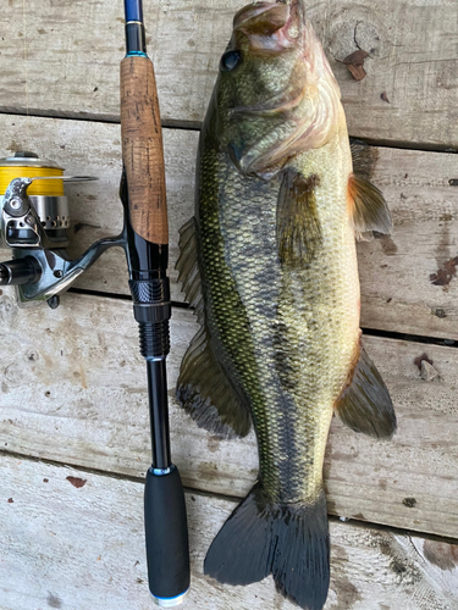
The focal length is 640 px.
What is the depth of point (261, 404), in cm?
42.9
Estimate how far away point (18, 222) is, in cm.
43.6
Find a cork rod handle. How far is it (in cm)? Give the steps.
Location: (143, 149)
Opposite edges: (133, 56), (153, 242)
Apparent span = sqrt((153 - 133)^2 + (242 - 56)^2) = 187 px
Actual span ≈ 12.0 cm
Depth = focal length * actual span / apparent span = 640 * 12.0 / 187 = 41.1 cm
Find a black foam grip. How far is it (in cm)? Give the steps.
Location: (166, 534)
Opposite edges: (163, 475), (170, 597)
Apparent span = sqrt((170 - 163)^2 + (597 - 475)^2) = 122 px
Actual span ≈ 8.7 cm
Depth = focal length * actual span / apparent span = 640 * 8.7 / 122 = 45.6 cm
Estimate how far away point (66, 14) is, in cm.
48.8
